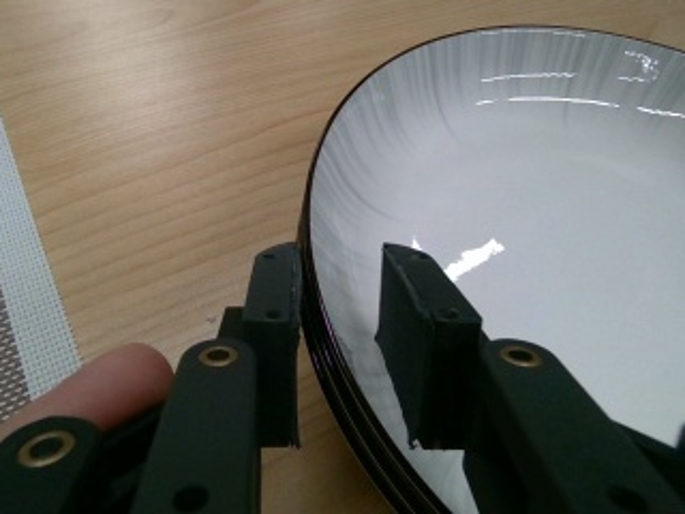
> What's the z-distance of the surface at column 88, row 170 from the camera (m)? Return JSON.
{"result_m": 0.161}
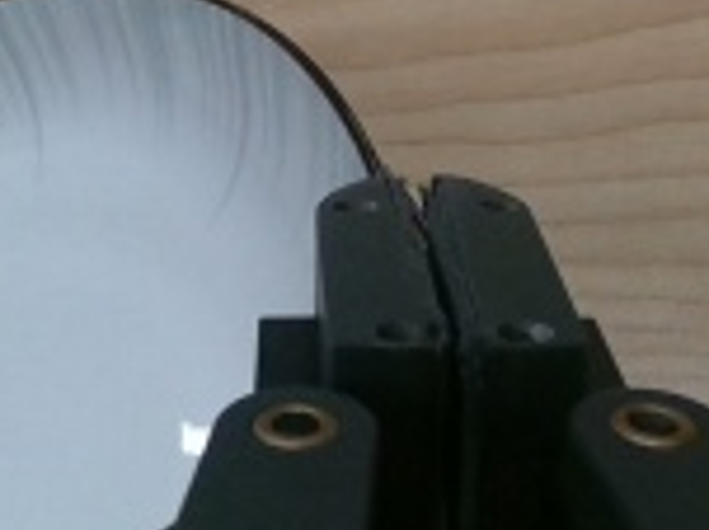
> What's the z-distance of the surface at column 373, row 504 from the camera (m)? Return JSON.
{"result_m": 0.066}
